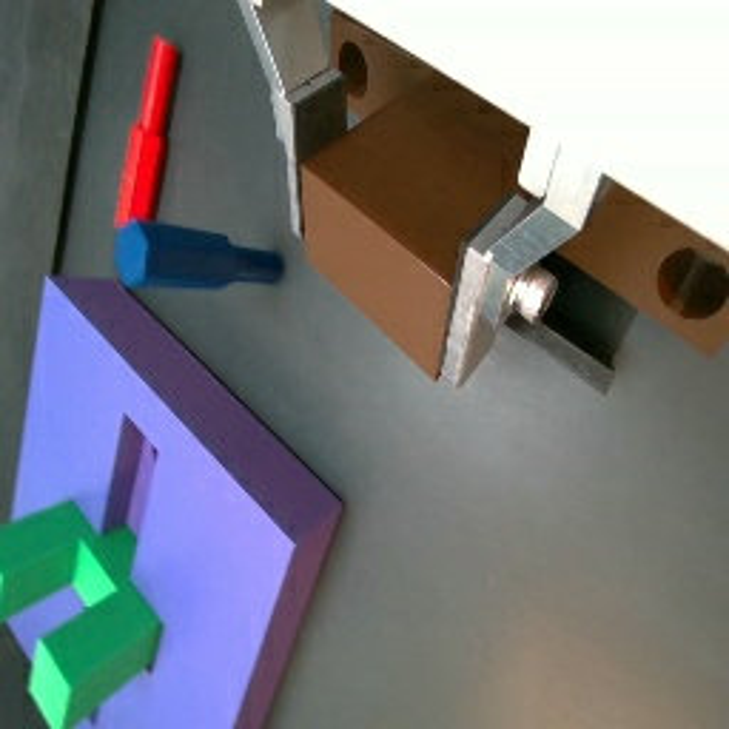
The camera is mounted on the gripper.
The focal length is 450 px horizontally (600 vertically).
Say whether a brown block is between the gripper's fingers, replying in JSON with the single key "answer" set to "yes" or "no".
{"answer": "yes"}
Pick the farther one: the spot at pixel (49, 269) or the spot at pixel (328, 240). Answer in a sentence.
Between the spot at pixel (49, 269) and the spot at pixel (328, 240), the one lying at greater depth is the spot at pixel (49, 269).
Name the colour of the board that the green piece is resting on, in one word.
Purple
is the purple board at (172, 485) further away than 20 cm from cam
yes
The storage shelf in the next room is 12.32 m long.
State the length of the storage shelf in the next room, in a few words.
12.32 m long
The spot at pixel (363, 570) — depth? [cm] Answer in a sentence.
The scene depth at the spot at pixel (363, 570) is 26.6 cm.
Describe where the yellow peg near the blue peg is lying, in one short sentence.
The peg near the blue one is red, not yellow, and it lies on the grey surface.
